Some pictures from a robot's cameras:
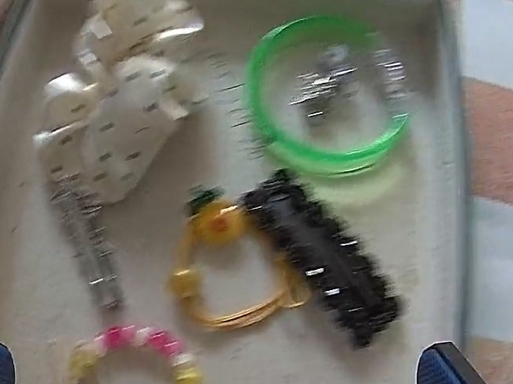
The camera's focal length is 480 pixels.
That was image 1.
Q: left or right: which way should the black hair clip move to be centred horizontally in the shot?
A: left
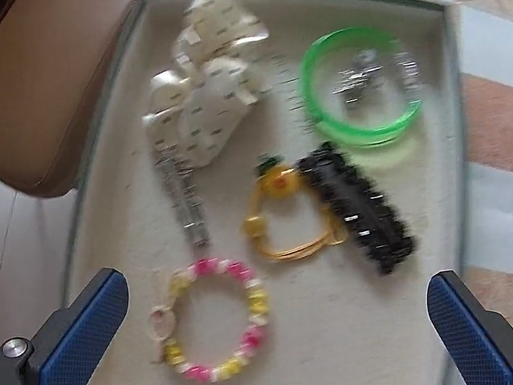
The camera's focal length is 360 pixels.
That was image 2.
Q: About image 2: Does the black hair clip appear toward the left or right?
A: right
